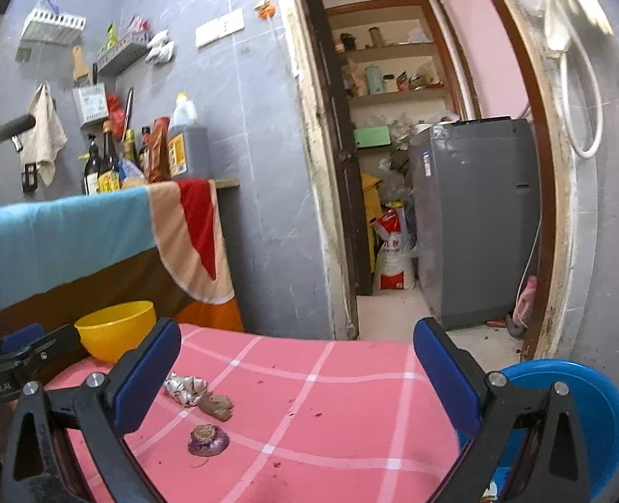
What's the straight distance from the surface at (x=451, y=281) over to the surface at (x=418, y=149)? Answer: 58.3cm or so.
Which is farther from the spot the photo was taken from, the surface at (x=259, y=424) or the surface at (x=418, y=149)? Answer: Probably the surface at (x=418, y=149).
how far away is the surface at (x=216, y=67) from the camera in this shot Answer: Depth: 63.0cm.
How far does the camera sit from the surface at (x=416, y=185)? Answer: About 128.3cm from the camera.
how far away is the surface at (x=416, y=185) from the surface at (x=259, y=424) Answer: They're about 131.8cm apart.
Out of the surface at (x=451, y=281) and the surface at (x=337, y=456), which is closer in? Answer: Should be the surface at (x=337, y=456).
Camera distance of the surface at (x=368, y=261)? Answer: Roughly 153.9cm.
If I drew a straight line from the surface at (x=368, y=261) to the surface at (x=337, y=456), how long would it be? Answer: 141.3cm
